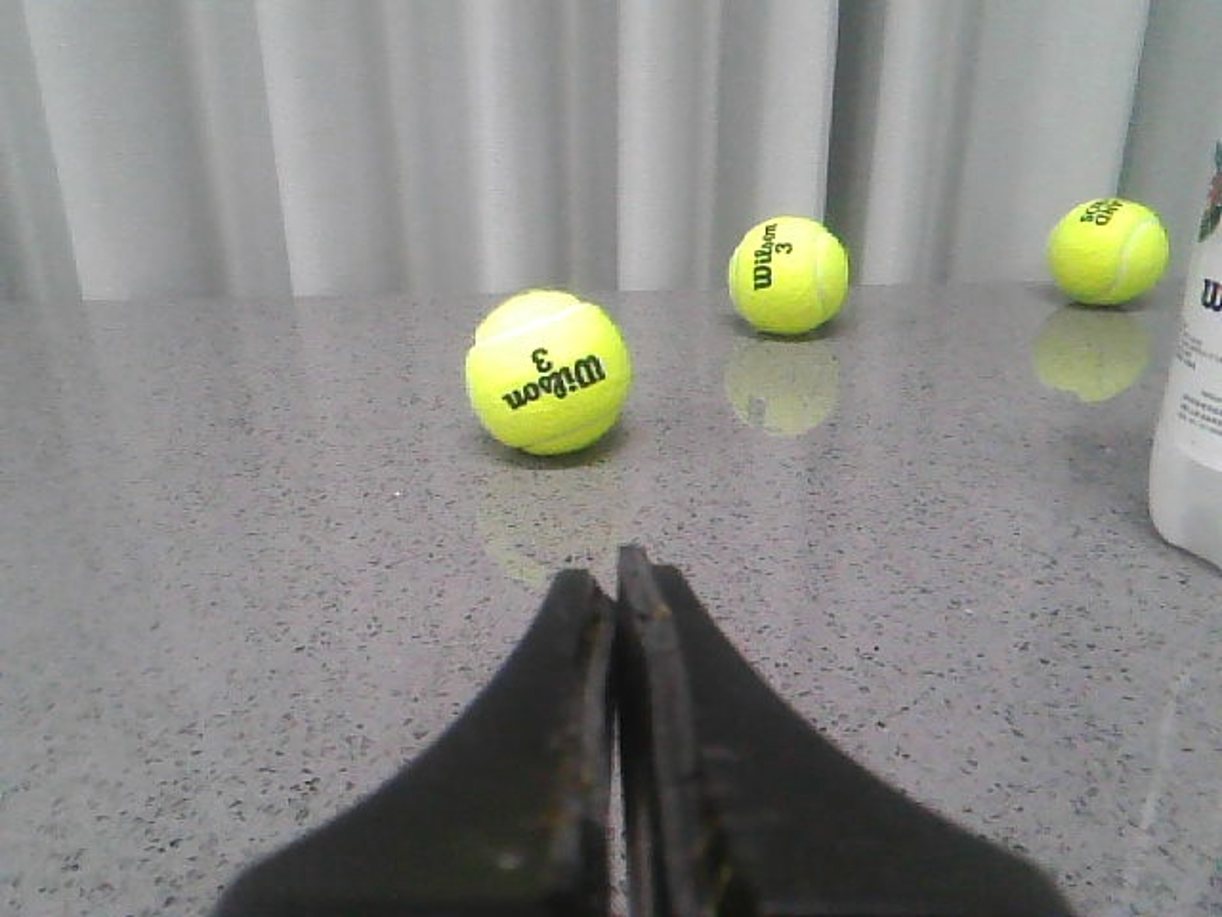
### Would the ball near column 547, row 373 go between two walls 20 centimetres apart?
yes

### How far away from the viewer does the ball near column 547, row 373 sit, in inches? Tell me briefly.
Looking through the camera, the ball near column 547, row 373 is about 14 inches away.

